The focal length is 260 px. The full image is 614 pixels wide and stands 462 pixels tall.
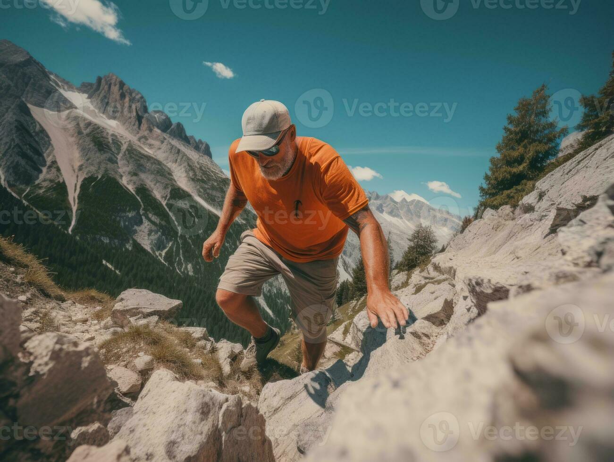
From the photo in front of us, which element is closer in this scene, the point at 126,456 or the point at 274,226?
the point at 126,456

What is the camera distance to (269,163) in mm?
3934

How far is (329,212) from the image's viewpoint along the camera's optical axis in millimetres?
4238

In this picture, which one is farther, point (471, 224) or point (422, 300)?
point (471, 224)

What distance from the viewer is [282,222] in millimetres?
4328

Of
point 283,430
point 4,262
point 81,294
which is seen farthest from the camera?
point 81,294

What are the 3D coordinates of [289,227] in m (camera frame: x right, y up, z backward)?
(-0.29, 0.05, -4.35)

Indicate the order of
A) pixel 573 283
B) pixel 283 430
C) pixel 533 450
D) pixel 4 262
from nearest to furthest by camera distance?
pixel 533 450 < pixel 573 283 < pixel 283 430 < pixel 4 262

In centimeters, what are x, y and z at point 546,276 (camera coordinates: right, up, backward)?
(91, -17, -99)

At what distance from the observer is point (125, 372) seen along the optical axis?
3.77 m

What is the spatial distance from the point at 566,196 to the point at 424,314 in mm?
4492

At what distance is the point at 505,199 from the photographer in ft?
76.0

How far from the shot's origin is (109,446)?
59.0 inches

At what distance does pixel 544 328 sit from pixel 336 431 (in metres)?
0.70

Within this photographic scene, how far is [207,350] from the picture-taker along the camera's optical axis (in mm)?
5559

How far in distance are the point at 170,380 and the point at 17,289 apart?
5.44 meters

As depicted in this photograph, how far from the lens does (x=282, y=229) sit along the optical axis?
14.6 ft

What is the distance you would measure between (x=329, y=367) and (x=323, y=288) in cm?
136

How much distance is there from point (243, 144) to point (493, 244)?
40.7ft

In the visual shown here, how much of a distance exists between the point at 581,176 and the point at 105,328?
13.9 metres

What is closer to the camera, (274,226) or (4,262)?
(274,226)

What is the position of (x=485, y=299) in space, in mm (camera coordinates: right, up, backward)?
(1394, -533, -2045)

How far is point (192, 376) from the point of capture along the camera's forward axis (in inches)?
170
